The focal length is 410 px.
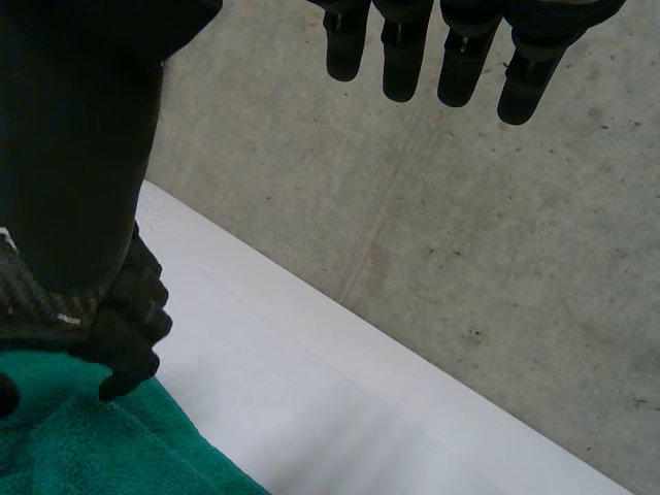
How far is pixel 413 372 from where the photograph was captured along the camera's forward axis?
565mm

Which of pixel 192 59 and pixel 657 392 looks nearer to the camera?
pixel 657 392

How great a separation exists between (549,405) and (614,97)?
405mm

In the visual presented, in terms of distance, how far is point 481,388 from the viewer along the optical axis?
587mm

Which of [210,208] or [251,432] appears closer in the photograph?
[251,432]

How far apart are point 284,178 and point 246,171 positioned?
0.284ft

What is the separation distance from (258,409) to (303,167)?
0.442 m

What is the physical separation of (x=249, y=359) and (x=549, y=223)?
417 mm

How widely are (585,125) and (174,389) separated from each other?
1.829 ft

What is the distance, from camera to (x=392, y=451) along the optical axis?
1.302ft

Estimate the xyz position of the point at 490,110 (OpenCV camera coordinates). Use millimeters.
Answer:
(227, -184, 559)

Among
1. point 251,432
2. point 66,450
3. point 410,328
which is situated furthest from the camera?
point 410,328

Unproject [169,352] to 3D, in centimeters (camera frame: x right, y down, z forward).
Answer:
(-15.5, 10.7, 40.0)

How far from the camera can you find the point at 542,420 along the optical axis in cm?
55.0

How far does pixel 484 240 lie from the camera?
0.574 metres

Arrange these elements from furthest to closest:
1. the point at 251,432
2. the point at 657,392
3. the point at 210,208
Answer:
the point at 210,208
the point at 657,392
the point at 251,432

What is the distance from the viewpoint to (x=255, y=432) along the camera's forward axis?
1.143ft

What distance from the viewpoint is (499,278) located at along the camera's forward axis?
1.861 feet

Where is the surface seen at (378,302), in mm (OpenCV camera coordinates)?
(85, 95, 659)

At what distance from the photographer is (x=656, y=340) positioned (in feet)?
1.588

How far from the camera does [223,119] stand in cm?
79.2

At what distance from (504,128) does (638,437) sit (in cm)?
42.6

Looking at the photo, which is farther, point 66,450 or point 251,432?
point 251,432
